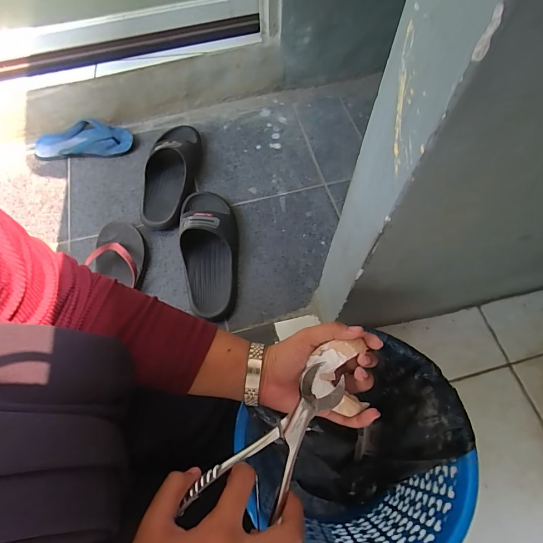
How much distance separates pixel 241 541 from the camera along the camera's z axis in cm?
23.3

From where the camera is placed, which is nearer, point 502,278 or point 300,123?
point 502,278

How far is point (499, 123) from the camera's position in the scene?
0.221 metres

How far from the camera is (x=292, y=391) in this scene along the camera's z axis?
336 mm

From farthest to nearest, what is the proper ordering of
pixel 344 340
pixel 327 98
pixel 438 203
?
1. pixel 327 98
2. pixel 344 340
3. pixel 438 203

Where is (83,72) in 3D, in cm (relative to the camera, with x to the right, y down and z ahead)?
(-43.7, -46.1, 80.5)

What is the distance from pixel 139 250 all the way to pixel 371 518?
2.044ft

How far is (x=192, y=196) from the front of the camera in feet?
2.522

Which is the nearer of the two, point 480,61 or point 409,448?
point 480,61

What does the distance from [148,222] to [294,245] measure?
1.041ft

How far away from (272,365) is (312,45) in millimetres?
838

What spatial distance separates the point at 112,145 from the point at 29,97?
7.63 inches

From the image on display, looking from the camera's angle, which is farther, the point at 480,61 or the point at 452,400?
the point at 452,400

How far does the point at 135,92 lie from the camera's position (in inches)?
33.96

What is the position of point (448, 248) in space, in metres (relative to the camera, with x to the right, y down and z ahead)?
(0.199, -0.026, 0.391)

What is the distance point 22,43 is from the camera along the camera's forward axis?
744 mm

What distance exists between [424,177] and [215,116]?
77.8 cm

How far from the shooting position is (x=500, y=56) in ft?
0.585

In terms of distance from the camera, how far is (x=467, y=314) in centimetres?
67.5

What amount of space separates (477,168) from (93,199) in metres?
0.787

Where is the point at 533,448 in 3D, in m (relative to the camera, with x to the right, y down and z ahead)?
(0.434, 0.294, 0.575)

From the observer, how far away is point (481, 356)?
2.104 feet

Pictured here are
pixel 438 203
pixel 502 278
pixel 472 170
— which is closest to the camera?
pixel 472 170
